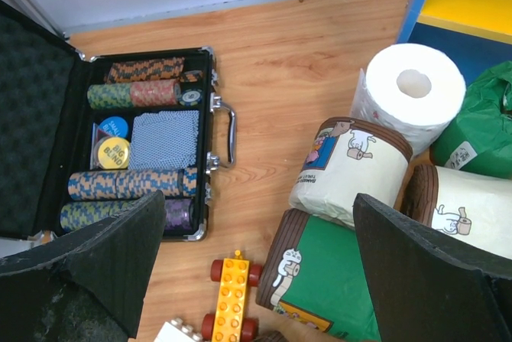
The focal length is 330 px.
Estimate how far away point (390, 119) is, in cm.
36.6
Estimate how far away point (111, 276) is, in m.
0.093
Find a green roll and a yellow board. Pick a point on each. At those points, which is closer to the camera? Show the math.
Green roll: pixel (509, 128), depth ≈ 33.4 cm
Yellow board: pixel (234, 277), depth ≈ 39.6 cm
Comparison: 33.4 < 39.6
Closer to the camera: green roll
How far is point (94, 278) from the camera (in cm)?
8.3
